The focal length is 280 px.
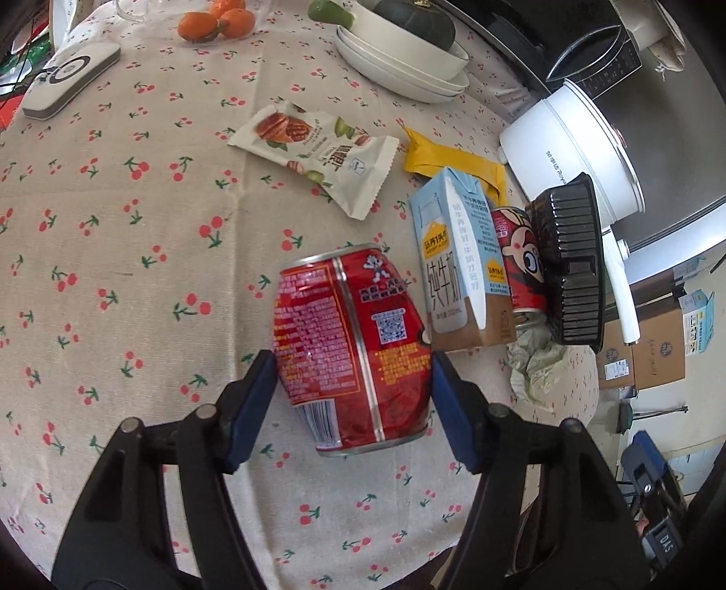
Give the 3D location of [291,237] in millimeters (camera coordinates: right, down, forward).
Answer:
(-33, -27, 153)

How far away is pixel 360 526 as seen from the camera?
0.12 meters

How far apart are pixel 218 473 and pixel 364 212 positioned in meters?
0.15

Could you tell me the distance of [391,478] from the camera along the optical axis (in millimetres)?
136

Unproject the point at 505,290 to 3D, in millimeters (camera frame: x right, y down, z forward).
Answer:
(96, 3, 154)

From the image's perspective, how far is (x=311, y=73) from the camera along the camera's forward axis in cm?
20.7

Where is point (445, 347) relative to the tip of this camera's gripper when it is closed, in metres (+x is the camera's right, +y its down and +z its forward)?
(0.059, 0.003, 0.032)

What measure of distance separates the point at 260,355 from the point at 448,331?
0.11m

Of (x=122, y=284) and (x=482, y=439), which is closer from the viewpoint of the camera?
(x=482, y=439)

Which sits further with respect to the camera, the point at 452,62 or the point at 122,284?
the point at 452,62

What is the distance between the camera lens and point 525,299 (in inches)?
6.21

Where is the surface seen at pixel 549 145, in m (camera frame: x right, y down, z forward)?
(0.261, -0.185, 0.263)

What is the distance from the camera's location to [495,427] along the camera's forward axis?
65 mm

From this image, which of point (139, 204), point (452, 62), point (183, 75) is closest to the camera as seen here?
point (139, 204)

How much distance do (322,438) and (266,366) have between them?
0.04 meters

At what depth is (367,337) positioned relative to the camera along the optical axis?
0.329 feet

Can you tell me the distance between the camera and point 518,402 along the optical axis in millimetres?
190

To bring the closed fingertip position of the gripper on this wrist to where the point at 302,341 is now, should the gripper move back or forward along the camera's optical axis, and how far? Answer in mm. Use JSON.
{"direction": "back", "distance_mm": 27}

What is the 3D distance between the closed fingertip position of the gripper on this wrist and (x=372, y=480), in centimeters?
7.7

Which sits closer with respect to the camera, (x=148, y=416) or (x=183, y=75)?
(x=148, y=416)

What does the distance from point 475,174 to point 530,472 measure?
284 millimetres

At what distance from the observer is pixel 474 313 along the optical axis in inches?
5.62

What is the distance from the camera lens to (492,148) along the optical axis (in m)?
0.34

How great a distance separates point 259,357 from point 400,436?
6.3cm

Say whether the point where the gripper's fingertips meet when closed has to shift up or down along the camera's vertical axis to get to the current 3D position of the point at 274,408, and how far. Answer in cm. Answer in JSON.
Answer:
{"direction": "down", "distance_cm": 2.4}

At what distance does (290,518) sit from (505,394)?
17.6cm

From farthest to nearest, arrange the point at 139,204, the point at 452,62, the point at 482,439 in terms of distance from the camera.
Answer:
the point at 452,62 > the point at 139,204 > the point at 482,439
